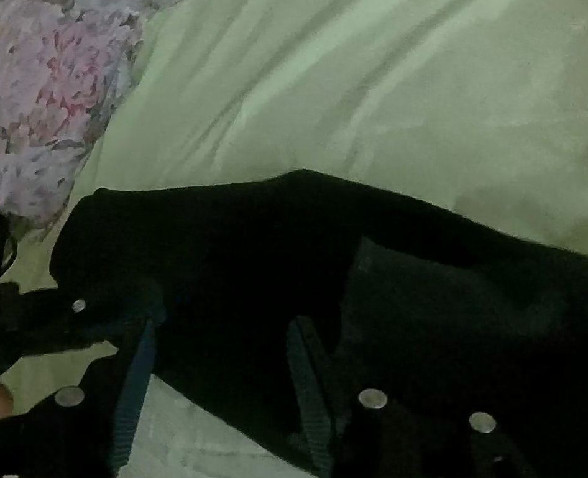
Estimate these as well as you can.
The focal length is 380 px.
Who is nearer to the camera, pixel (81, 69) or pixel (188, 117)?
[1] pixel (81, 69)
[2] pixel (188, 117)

[2]

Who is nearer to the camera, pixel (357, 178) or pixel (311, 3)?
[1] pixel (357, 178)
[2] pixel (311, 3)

[1]

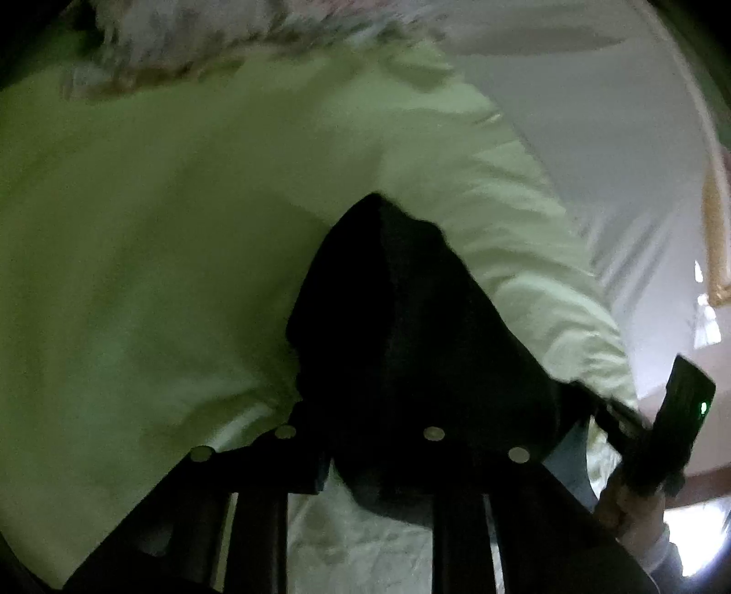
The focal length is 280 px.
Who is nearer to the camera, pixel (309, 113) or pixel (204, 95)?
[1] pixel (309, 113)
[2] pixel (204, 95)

[2]

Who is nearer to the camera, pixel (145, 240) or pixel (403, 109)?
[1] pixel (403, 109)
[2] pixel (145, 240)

[2]

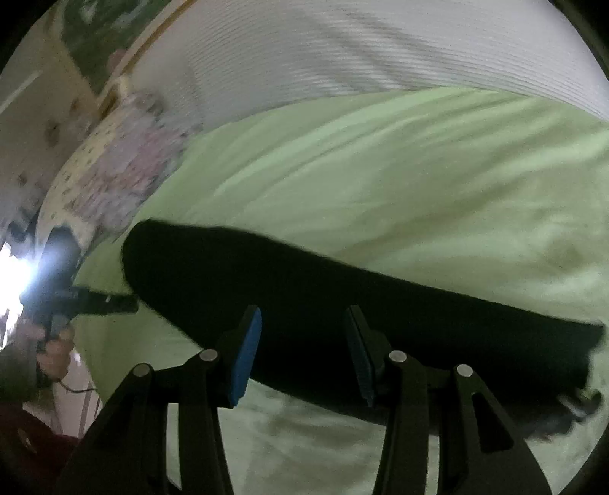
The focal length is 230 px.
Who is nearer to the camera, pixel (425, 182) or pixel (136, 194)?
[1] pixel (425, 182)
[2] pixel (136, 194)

[1]

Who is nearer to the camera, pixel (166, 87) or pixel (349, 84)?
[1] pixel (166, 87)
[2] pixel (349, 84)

[2]

